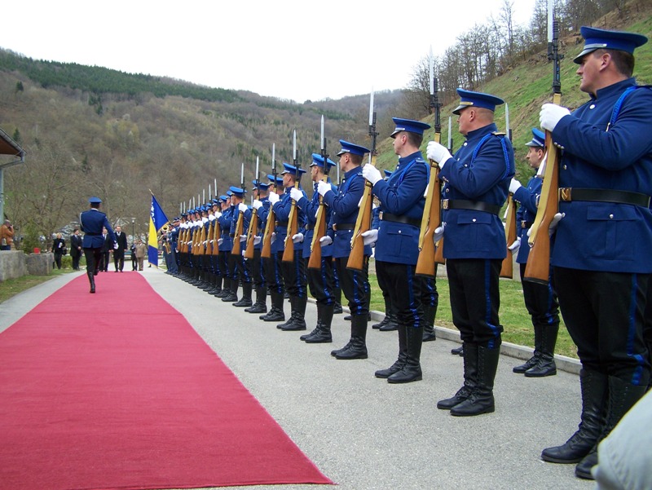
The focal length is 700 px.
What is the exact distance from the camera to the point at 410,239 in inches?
238

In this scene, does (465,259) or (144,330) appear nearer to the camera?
(465,259)

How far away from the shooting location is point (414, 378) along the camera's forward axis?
594cm

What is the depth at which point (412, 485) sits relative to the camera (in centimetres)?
344

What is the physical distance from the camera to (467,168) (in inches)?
192

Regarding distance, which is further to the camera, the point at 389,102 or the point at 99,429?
the point at 389,102

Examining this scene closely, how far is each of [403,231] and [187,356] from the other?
2.60m

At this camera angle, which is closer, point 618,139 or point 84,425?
point 618,139

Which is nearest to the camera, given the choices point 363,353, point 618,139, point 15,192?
point 618,139

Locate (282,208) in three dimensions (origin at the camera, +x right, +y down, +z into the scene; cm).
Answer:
(-62, -53, 1002)

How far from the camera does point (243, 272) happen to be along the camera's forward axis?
1330 cm

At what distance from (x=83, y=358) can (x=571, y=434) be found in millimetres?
4599

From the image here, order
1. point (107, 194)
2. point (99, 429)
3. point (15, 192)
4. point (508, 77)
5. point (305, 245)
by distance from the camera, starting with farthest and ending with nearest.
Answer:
point (107, 194), point (508, 77), point (15, 192), point (305, 245), point (99, 429)

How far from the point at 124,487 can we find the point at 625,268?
274cm

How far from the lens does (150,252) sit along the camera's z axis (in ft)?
111

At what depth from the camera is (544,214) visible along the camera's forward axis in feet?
13.0

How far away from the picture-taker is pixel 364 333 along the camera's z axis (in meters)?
7.21

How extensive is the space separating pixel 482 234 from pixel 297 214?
15.9ft

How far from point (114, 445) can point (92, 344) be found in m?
4.00

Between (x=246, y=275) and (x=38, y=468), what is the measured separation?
9.65m

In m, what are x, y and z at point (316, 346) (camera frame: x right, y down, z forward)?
(-0.11, 1.16, 8.00)

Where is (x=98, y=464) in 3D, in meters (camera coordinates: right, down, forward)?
(-1.18, 1.14, 3.63)

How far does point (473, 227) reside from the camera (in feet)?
16.1
